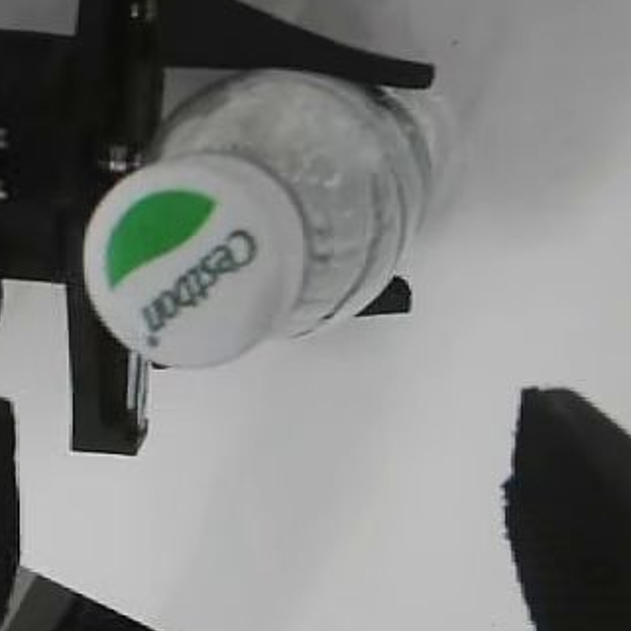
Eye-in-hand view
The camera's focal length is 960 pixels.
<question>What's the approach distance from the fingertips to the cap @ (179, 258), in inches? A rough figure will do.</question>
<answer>About 1 inch.</answer>
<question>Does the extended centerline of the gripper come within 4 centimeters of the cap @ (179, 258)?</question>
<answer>yes</answer>
